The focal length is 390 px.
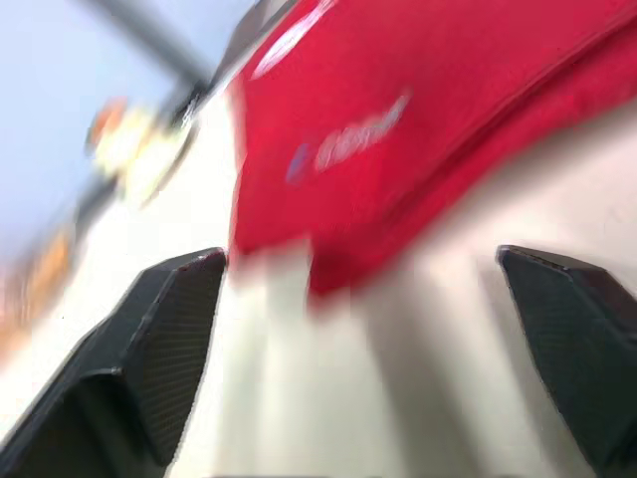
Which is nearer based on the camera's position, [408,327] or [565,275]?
[565,275]

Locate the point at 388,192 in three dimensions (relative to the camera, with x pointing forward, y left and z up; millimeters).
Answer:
(115, -20, 13)

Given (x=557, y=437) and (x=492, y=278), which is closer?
(x=557, y=437)

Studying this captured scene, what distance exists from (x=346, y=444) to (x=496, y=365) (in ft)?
0.145

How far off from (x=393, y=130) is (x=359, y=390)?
0.262 feet

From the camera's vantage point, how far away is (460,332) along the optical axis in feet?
0.326

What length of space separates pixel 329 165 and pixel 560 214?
0.238ft

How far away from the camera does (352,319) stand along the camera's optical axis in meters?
0.124

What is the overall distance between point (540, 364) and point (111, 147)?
1.374 feet

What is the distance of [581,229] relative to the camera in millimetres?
93

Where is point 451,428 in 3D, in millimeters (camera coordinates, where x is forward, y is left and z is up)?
(88, -30, -44)

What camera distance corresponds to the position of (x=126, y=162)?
39.7 centimetres

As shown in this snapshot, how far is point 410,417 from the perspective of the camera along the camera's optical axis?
0.096 m

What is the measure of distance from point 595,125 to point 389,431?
9.4cm

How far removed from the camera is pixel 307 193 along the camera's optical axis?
139 millimetres

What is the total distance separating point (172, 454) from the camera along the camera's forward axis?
0.068 metres

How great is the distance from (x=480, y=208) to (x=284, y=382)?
0.083m

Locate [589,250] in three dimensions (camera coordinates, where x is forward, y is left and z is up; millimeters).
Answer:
(91, -64, -3)

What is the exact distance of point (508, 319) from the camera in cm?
9.4

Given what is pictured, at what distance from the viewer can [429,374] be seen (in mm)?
98

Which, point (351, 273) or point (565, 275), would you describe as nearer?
point (565, 275)
